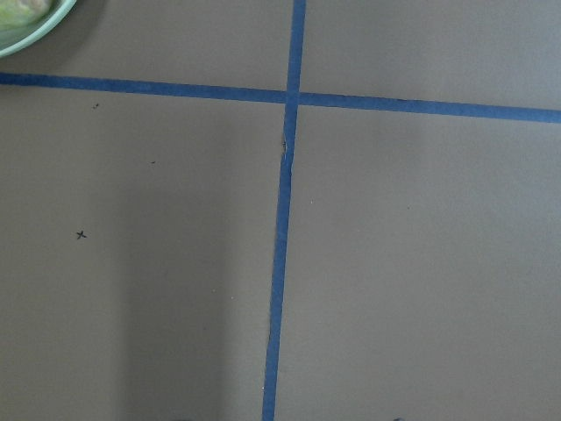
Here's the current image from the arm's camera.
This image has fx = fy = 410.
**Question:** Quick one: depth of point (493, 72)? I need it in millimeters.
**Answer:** About 327 mm

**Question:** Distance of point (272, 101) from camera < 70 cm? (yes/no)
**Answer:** Yes

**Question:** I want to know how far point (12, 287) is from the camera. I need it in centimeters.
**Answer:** About 33.8 cm

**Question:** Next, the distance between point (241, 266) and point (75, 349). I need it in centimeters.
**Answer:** About 15.7 cm

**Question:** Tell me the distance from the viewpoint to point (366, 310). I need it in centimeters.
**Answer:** About 33.7 cm

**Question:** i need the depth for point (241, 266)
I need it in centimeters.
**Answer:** About 33.6 cm

